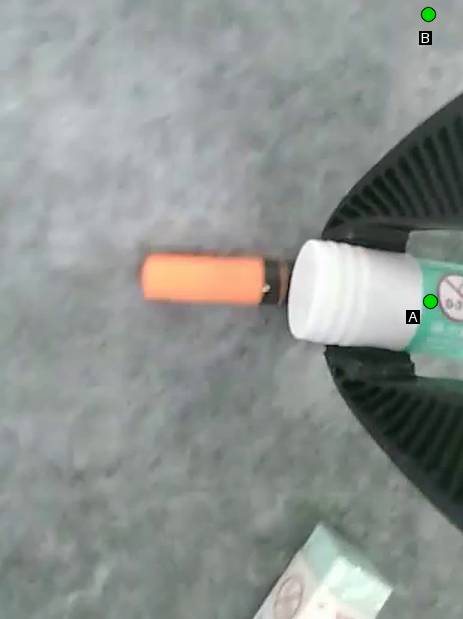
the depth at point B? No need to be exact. Approximately 13 centimeters.
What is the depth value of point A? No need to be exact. Somewhere near 11 centimeters.
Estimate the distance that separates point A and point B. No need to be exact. I'd say 7 centimeters.
